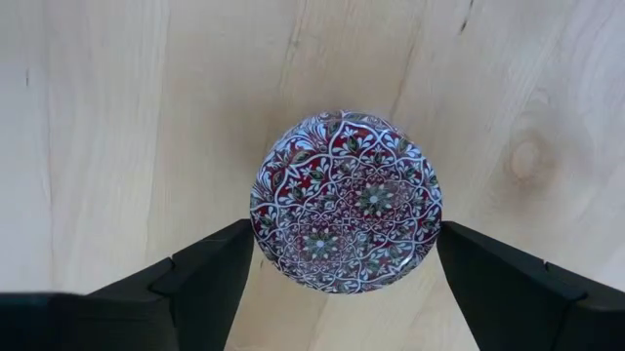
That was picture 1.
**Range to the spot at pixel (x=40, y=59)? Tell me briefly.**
12.7 cm.

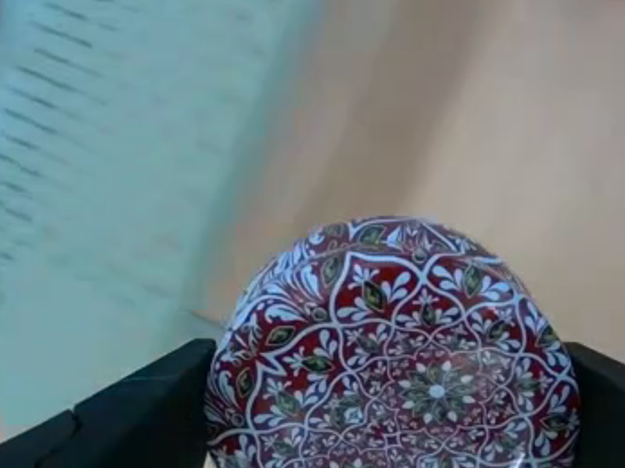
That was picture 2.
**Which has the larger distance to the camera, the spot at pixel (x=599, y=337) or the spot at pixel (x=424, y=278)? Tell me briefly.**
the spot at pixel (x=599, y=337)

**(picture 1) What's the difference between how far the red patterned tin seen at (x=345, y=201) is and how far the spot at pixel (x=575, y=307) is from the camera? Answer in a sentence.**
Depth difference is 4.1 cm.

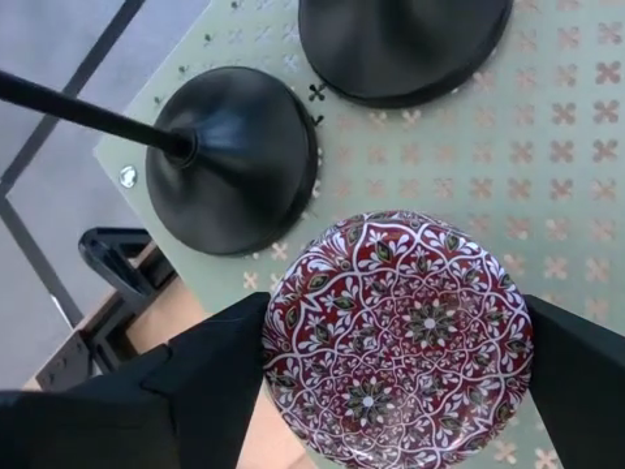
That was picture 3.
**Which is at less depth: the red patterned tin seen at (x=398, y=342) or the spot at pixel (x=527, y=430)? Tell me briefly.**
The red patterned tin seen at (x=398, y=342), I think.

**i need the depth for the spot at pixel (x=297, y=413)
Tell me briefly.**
9.6 cm.

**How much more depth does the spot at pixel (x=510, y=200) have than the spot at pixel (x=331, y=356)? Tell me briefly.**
Around 2.7 cm, I think.

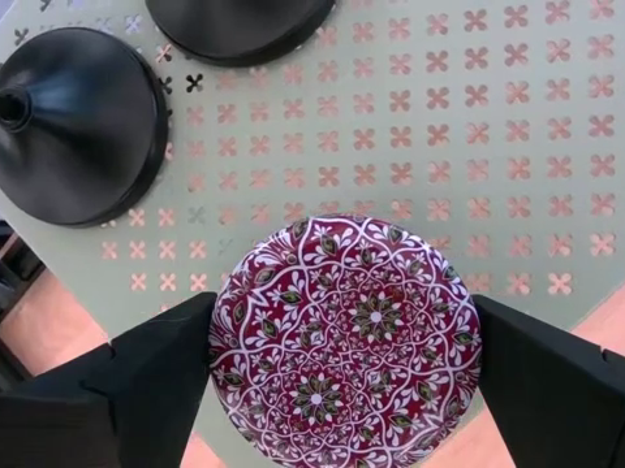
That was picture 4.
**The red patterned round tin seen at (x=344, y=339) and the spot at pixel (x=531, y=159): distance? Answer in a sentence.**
That's roughly 7.9 cm.

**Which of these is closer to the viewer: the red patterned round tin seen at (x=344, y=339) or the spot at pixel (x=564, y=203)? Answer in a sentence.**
Pretty sure it's the red patterned round tin seen at (x=344, y=339).

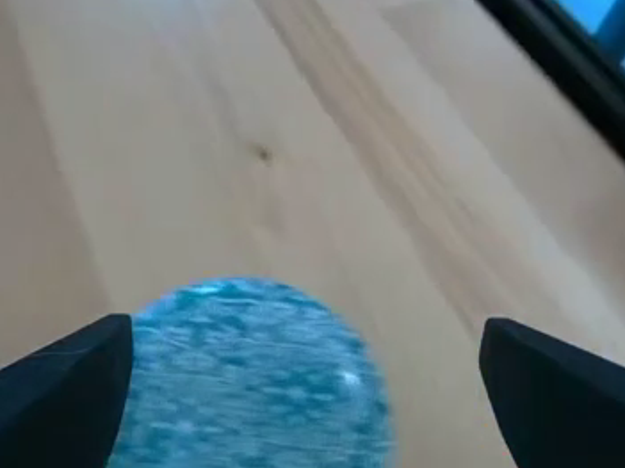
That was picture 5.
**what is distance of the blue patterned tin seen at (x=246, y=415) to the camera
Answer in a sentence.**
The blue patterned tin seen at (x=246, y=415) sits about 11.0 cm away.

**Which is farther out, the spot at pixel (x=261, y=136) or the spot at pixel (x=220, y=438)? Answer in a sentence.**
That's the spot at pixel (x=261, y=136).

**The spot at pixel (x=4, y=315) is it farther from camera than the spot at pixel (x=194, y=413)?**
Yes.

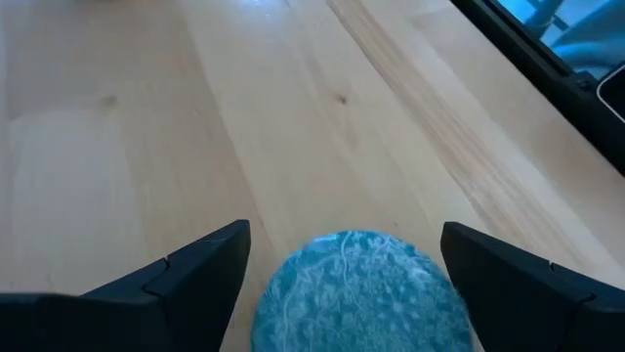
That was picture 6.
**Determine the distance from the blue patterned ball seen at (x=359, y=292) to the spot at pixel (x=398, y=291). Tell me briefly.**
Just about 1.2 cm.

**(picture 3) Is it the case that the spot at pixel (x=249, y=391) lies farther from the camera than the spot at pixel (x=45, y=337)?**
No.

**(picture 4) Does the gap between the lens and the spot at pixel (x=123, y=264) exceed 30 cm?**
No.

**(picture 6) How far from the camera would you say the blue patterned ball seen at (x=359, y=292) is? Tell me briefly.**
9.5 cm or so.

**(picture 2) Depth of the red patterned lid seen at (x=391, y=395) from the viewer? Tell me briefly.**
About 9.0 cm from the camera.

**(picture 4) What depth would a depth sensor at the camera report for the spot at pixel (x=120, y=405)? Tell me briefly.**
About 6.0 cm from the camera.

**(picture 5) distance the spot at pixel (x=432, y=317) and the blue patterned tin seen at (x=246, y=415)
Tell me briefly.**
~8.4 cm

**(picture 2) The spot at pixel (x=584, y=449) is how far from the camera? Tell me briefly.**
9.0 cm, roughly.

